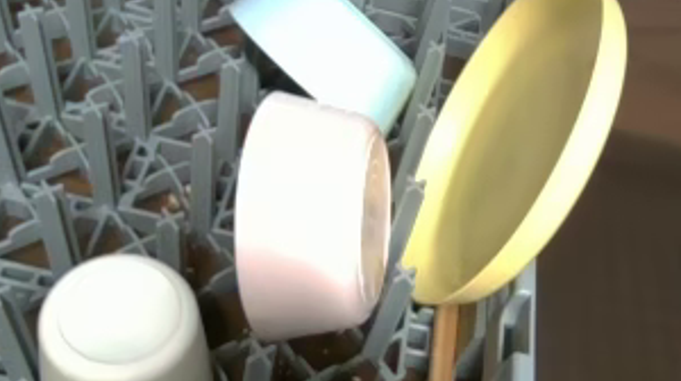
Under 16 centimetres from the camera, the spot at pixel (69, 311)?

No

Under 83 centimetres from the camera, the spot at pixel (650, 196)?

Yes

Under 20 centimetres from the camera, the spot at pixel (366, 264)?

No

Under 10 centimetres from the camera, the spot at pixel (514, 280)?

No

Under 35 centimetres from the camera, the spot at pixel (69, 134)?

No

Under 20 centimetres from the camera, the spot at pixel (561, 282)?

No

